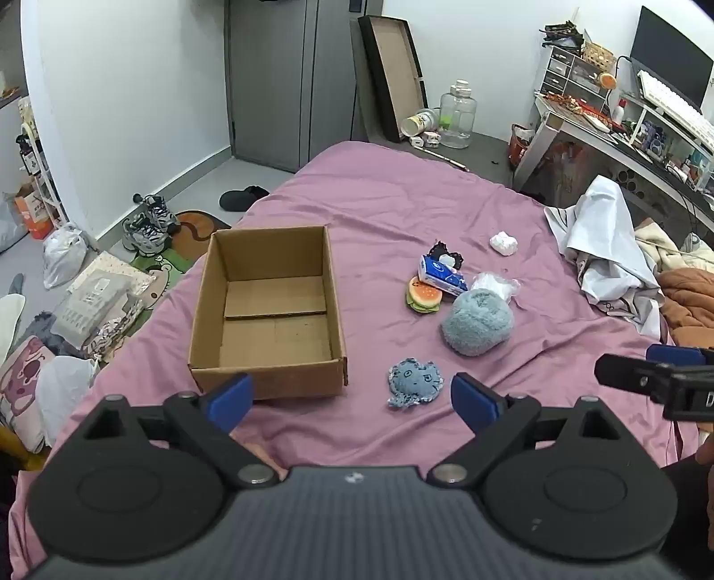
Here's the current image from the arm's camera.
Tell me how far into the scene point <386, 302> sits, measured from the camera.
Its depth is about 46.8 cm.

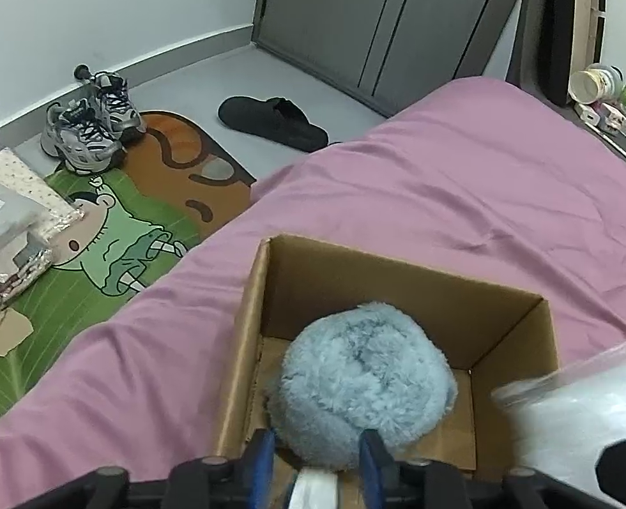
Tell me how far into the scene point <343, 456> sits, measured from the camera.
Its depth is about 21.0 cm.

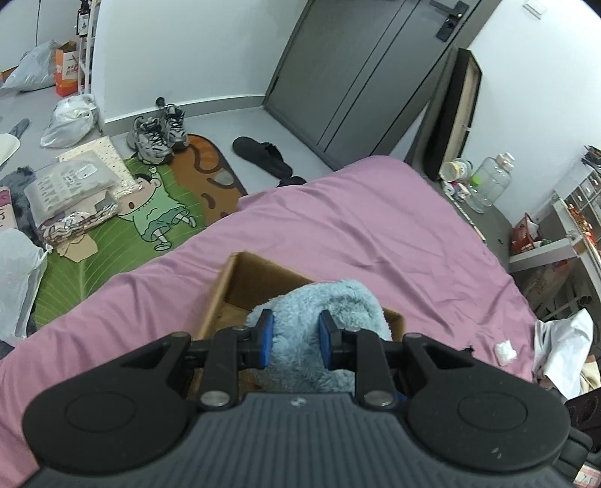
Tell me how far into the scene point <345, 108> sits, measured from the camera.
Its depth is about 116.8 cm.

